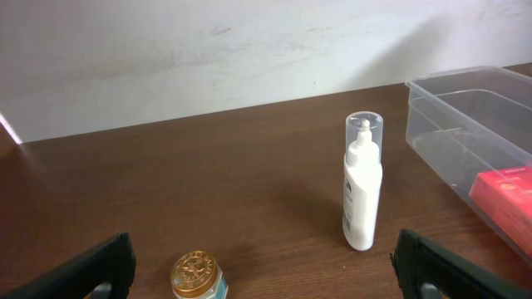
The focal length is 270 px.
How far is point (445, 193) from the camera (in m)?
0.327
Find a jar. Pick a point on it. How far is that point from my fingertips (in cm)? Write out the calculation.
Where the fingertips would meet: at (264, 245), depth ≈ 9.5 cm
Jar: at (196, 276), depth ≈ 21.9 cm
Ahead = object depth − fingertip depth = 21.9 − 9.5 = 12.4 cm
Right of the fingertips ≈ -5.6 cm
Down from the fingertips ≈ 7.0 cm
Distance = √(ahead² + right² + down²) = √(12.4² + (-5.6)² + 7.0²) = 15.3 cm
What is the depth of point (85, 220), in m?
0.373
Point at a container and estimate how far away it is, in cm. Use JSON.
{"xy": [470, 144], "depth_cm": 28.4}
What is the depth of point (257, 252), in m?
0.293
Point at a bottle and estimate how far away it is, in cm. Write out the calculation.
Location: (362, 169)
Edges: (344, 180), (381, 181)
Size in pixels = √((381 − 344)² + (181 − 180)²) = 37 px
Actual size ≈ 3.0 cm
Distance from the camera = focal length × actual size ÷ size in pixels = 270 × 3.0 ÷ 37 = 21.9 cm
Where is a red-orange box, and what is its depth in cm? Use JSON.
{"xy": [501, 190], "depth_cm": 25.4}
